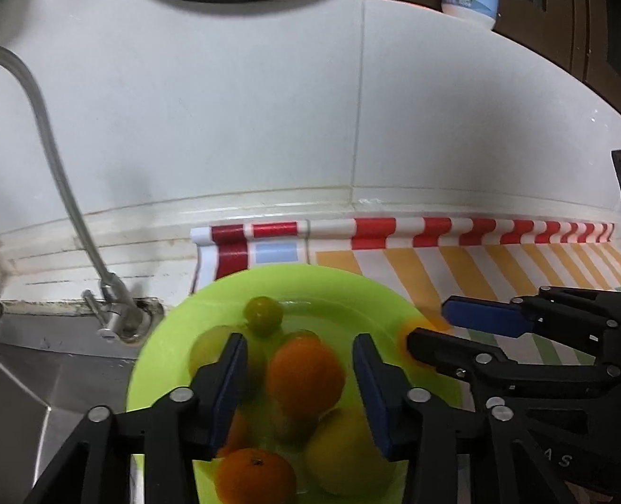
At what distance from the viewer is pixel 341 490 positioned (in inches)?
4.00

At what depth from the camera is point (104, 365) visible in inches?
7.83

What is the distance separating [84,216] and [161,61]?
0.626ft

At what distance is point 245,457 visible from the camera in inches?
4.48

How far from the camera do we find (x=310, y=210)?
279mm

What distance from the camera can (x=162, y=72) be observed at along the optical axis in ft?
0.604

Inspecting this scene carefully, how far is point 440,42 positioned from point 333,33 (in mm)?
98

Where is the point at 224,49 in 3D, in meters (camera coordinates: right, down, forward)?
(-0.066, -0.163, 0.183)

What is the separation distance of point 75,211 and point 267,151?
0.549ft

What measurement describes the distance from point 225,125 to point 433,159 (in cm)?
20.3

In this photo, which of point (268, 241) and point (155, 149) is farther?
point (268, 241)

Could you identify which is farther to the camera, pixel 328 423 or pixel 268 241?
pixel 268 241

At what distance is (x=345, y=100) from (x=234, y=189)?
132 mm

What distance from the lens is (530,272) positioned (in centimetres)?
28.1

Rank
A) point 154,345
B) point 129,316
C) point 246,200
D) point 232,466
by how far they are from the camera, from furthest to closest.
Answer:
point 246,200
point 129,316
point 154,345
point 232,466

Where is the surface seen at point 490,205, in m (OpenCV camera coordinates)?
(0.222, -0.060, 0.306)

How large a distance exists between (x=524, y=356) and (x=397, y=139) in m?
0.232

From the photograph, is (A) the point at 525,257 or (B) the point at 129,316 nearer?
(B) the point at 129,316

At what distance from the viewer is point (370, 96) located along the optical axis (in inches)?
8.79

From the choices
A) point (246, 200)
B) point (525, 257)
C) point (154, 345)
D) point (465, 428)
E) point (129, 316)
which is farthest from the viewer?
point (525, 257)

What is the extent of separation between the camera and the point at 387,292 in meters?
0.227

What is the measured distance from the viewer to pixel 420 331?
13.8 cm

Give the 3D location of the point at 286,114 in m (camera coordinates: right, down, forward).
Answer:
(-0.019, -0.117, 0.228)
